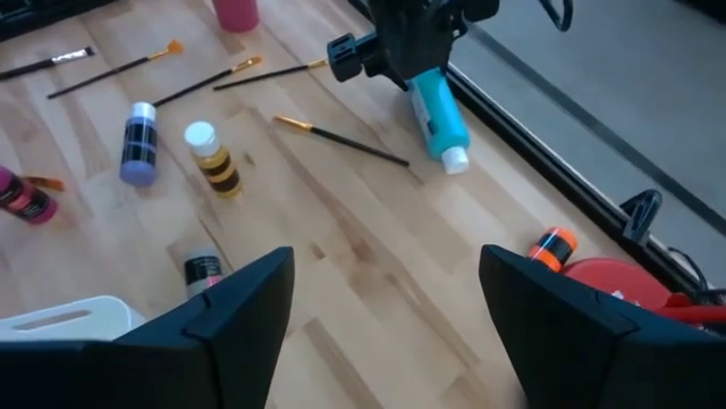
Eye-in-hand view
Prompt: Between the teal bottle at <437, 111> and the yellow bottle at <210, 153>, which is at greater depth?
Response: the teal bottle

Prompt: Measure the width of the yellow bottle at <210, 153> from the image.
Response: approximately 30 millimeters

